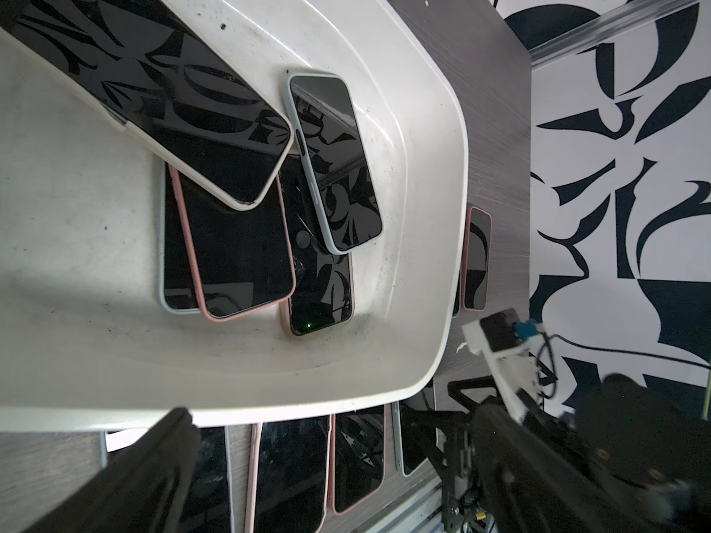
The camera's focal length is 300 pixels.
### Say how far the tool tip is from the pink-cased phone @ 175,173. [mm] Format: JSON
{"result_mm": 166}

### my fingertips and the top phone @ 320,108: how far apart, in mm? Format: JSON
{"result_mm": 246}

